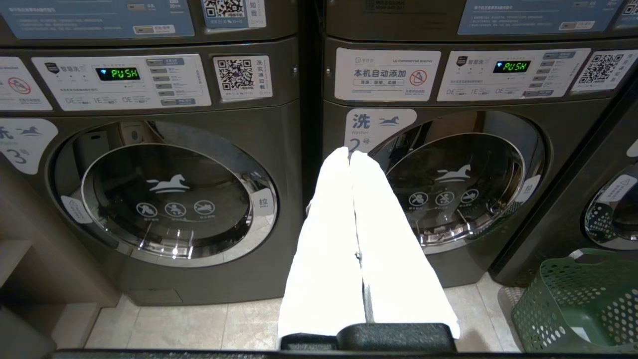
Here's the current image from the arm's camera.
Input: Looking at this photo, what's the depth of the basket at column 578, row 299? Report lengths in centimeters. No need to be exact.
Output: Estimated at 123 cm.
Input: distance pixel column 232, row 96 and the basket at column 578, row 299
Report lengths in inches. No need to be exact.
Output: About 57 in apart.
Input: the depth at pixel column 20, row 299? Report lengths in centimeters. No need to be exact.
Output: It's 116 cm away.
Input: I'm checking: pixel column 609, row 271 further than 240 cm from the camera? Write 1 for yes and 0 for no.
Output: 0
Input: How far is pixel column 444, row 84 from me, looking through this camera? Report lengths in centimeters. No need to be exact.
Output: Roughly 64 cm.
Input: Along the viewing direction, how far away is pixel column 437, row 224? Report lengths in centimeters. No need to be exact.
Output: 100 cm.
